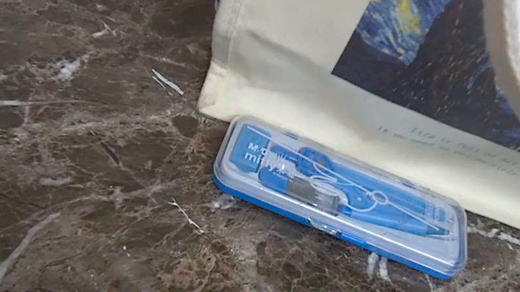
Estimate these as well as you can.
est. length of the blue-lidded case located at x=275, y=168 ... 16cm
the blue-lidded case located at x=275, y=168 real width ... 5cm
